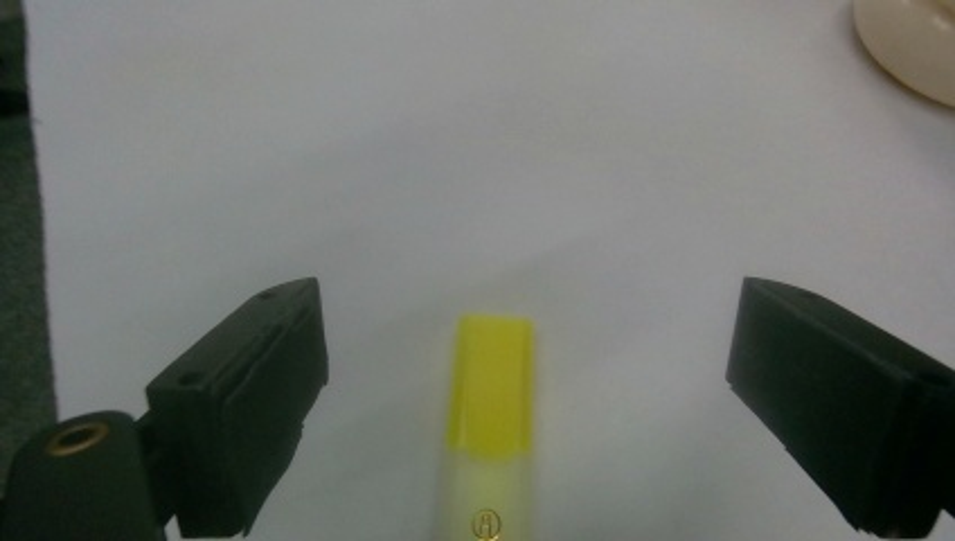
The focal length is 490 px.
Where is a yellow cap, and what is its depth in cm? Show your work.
Pixel: (492, 393)
Edges: (488, 458), (493, 316)
Span in the image = sqrt((493 - 488)^2 + (458 - 316)^2) = 142 px
Physical span ≈ 4.3 cm
Distance = focal length * physical span / span in the image = 490 * 4.3 / 142 = 14.8 cm
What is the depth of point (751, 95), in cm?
21.9
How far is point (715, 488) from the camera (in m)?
0.15
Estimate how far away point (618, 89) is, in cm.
21.4
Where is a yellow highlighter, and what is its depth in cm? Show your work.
Pixel: (485, 499)
Edges: (448, 427), (529, 429)
Span in the image = sqrt((529 - 448)^2 + (429 - 427)^2) = 81 px
Physical span ≈ 2.4 cm
Distance = focal length * physical span / span in the image = 490 * 2.4 / 81 = 14.5 cm
